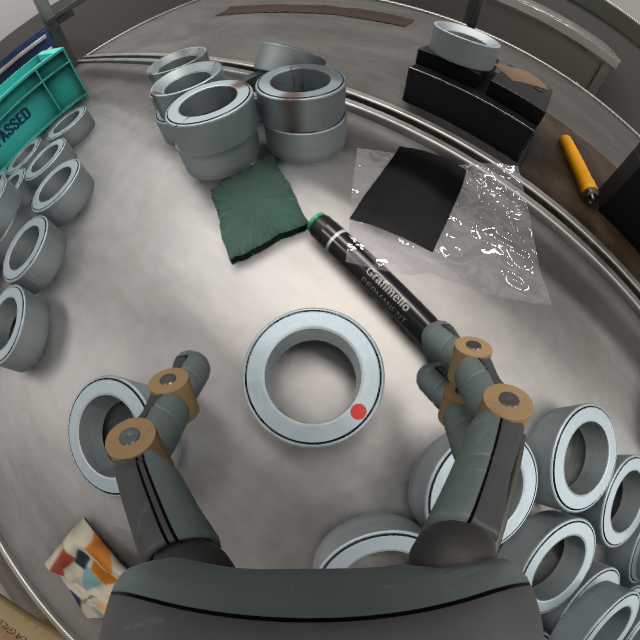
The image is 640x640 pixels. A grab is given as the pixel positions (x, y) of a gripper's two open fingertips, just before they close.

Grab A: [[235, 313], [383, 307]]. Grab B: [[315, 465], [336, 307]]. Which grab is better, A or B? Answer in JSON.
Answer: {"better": "B", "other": "slips"}

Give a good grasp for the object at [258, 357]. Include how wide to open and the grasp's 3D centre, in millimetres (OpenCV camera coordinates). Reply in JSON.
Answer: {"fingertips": [[233, 399], [395, 363]], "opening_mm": 90, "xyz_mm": [-3, 33, 159]}

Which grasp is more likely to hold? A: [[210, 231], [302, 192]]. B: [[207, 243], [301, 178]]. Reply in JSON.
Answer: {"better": "A", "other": "blocked"}

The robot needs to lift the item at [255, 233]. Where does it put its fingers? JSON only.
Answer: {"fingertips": [[198, 224], [313, 189]]}

